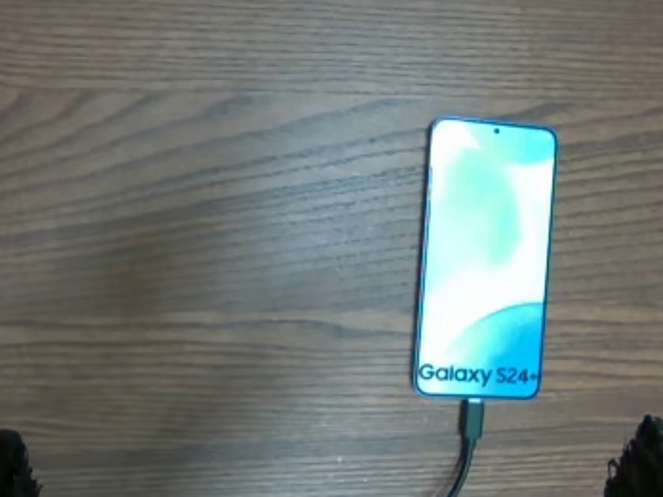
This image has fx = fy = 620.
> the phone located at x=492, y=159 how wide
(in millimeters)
Around 75mm, I'd say.
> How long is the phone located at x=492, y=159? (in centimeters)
Looks like 15.6cm.
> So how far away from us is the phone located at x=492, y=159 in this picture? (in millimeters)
352mm, roughly.
